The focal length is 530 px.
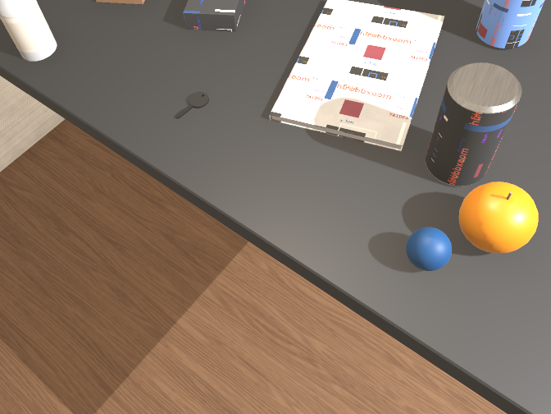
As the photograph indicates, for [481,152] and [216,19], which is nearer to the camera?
[481,152]

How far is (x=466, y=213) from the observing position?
52.5cm

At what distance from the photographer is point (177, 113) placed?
0.677 metres

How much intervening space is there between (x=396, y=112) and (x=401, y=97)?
2.5 centimetres

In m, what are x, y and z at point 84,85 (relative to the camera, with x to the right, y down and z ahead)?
(-0.263, -0.167, 0.719)

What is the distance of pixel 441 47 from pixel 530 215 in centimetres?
30.7

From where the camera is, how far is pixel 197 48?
74.8cm

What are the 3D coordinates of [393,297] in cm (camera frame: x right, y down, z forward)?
(11.5, 8.8, 52.9)

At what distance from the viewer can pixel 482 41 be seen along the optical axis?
71.6 cm

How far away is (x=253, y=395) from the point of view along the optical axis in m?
1.306

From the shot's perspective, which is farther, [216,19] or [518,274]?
[216,19]

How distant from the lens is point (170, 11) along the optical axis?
0.799 meters

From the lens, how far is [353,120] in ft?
2.113

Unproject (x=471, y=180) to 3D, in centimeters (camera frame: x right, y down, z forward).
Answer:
(20.9, -2.8, 58.4)

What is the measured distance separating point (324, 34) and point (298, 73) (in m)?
0.082

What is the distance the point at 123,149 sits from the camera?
65.7 centimetres

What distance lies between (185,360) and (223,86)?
0.875 meters

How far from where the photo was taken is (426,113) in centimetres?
65.8

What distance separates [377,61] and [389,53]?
2.0 cm

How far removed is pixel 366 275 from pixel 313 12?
1.383ft
